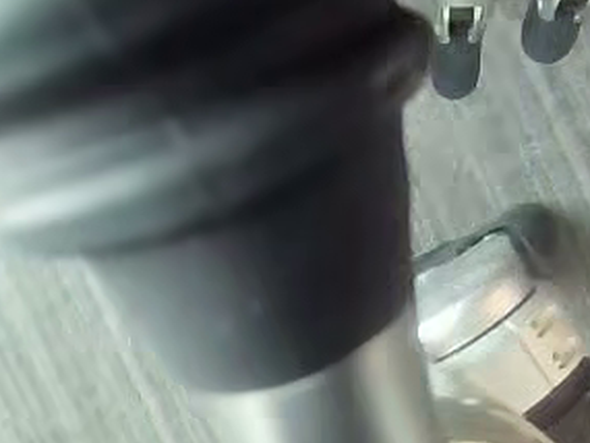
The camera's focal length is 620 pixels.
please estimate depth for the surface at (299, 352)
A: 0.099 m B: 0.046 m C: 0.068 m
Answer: C
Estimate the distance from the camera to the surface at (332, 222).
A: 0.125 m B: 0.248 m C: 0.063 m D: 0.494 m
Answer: C
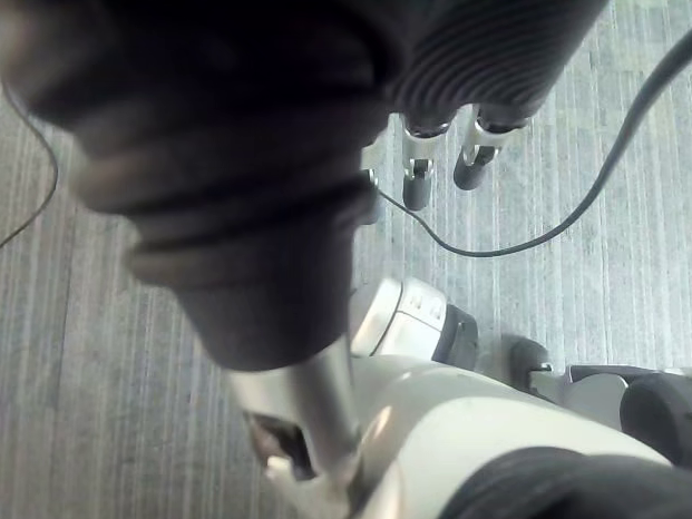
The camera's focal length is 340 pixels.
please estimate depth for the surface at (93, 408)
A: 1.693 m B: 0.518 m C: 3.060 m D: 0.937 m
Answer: B
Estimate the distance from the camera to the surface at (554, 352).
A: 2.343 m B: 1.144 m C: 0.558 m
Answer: C
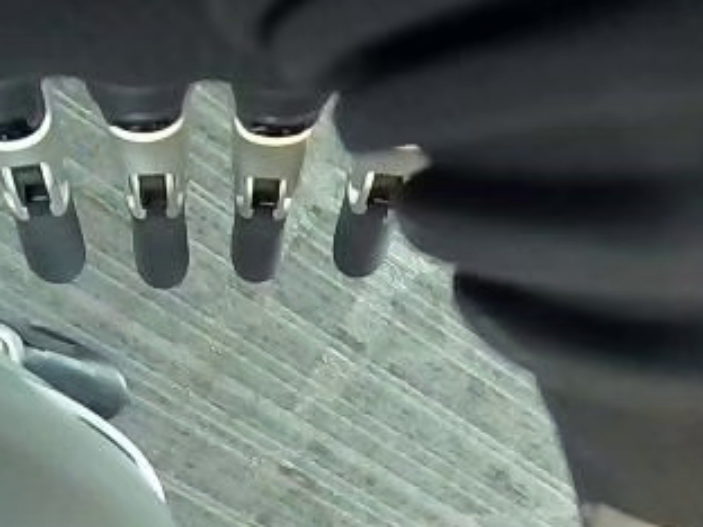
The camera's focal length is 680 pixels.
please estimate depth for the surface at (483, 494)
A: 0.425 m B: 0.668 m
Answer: B
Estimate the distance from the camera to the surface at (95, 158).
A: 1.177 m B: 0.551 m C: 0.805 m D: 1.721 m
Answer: B
